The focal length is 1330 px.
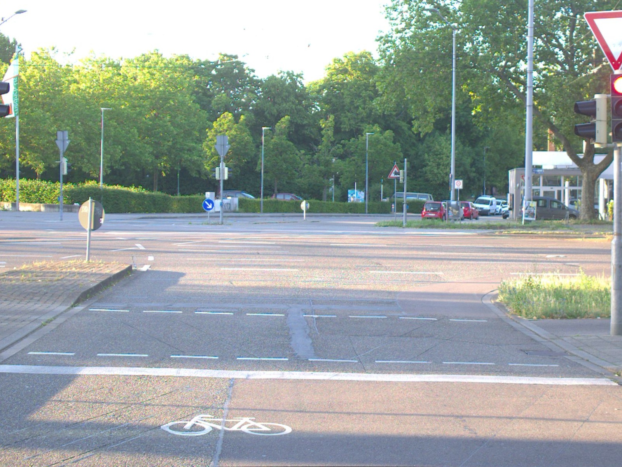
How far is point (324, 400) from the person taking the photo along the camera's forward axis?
33.8 feet

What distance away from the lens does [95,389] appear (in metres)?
10.7

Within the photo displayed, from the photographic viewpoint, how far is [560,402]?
10.5 metres

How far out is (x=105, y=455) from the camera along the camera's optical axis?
25.9 feet

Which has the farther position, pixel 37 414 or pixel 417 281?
pixel 417 281

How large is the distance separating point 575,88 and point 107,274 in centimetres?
4638

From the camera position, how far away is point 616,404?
10514 mm

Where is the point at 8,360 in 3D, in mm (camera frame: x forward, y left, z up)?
(12256, 2777, -1164)

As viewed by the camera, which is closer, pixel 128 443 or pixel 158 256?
pixel 128 443

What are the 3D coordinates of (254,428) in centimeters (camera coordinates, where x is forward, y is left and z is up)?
(906, 39, -131)

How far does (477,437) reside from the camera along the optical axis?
8.75 metres

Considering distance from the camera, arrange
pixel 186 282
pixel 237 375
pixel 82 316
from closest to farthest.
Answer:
pixel 237 375 → pixel 82 316 → pixel 186 282

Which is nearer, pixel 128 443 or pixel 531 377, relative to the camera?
pixel 128 443

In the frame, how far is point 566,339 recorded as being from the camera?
51.8ft

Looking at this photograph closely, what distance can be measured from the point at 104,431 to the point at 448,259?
2204 cm

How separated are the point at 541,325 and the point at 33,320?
6.43m

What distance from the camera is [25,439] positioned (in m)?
8.42

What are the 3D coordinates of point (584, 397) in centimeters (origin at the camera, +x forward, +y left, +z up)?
(1093, -224, -133)

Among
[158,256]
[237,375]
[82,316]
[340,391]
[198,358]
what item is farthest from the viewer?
[158,256]

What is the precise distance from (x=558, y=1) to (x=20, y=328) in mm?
64838

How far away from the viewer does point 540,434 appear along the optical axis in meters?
9.03

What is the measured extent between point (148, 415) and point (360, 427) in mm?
1510

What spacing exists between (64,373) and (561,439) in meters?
4.69
